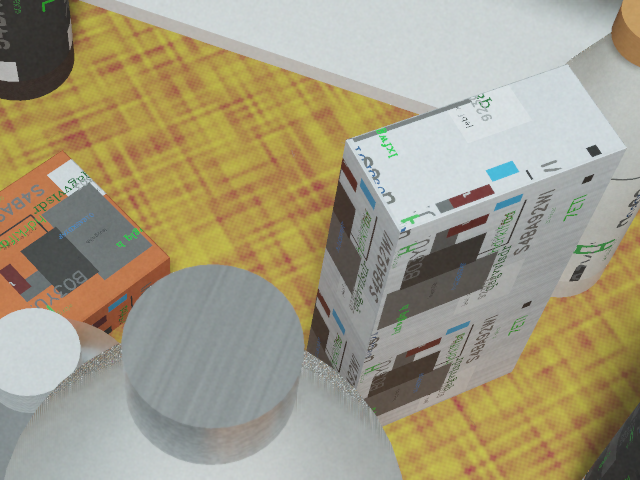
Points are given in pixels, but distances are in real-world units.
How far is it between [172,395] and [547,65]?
1.553ft

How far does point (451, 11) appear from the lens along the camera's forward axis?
65.5 centimetres

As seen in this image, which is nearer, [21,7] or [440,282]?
[440,282]

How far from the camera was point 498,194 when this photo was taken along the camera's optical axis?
400mm

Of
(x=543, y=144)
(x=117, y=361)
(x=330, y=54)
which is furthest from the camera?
(x=330, y=54)

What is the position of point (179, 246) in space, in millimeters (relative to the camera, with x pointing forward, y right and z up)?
(578, -64, -3)

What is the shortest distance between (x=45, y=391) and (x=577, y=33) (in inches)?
14.88

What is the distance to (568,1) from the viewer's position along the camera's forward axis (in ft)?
2.18

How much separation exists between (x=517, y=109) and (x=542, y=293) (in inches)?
3.99

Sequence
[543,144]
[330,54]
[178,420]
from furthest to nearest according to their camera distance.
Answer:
[330,54]
[543,144]
[178,420]

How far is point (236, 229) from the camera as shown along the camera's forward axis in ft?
1.92

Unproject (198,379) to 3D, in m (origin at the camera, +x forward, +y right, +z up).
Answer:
(0.205, -0.020, -0.023)

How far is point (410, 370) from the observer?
1.633 ft

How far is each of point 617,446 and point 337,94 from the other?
10.00 inches

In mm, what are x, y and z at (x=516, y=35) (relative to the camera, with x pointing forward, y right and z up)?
(650, 101, 105)

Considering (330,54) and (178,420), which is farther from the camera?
(330,54)

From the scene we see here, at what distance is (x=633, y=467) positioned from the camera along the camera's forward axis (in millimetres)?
424

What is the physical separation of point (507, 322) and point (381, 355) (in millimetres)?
62

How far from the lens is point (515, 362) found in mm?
551

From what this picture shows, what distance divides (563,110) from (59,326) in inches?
6.99

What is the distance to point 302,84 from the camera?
0.63m

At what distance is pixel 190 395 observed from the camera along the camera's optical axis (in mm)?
204
